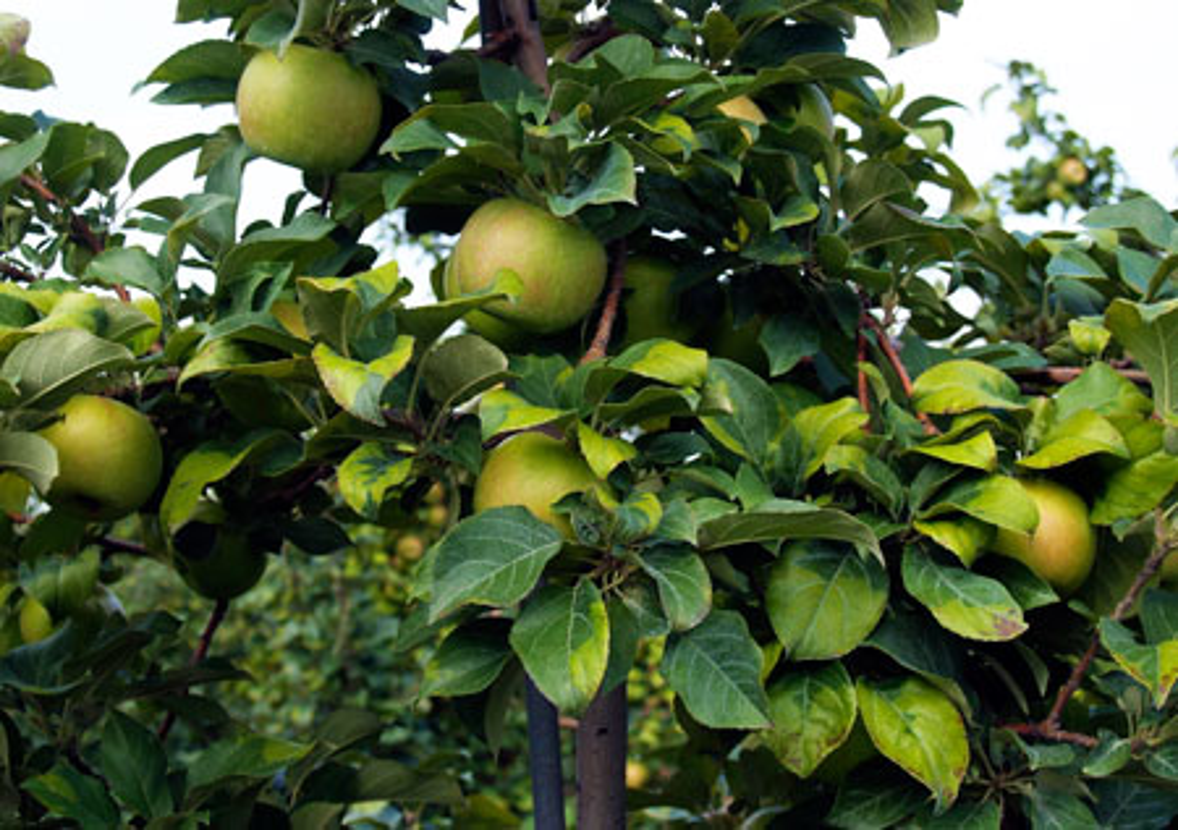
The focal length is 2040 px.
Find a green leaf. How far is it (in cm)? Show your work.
Location: (786, 527)
Edges: (700, 527), (870, 527)
Size in the image = 870 − 700 = 170 px
Physical size ≈ 7.7 cm
Depth = focal length × physical size / size in the image = 2040 × 7.7 / 170 = 92.4 cm
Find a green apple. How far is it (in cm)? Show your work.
Location: (532, 260)
Edges: (459, 236), (600, 291)
Size in the image = √((600 − 459)² + (291 − 236)²) = 151 px
Physical size ≈ 7.6 cm
Depth = focal length × physical size / size in the image = 2040 × 7.6 / 151 = 102.7 cm
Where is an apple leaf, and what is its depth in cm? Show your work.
Location: (917, 731)
Edges: (865, 679), (959, 786)
Size in the image = √((959 − 865)² + (786 − 679)²) = 142 px
Physical size ≈ 6.7 cm
Depth = focal length × physical size / size in the image = 2040 × 6.7 / 142 = 96.3 cm
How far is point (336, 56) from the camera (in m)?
1.089
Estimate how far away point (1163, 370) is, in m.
1.006
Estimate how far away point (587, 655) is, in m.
0.897
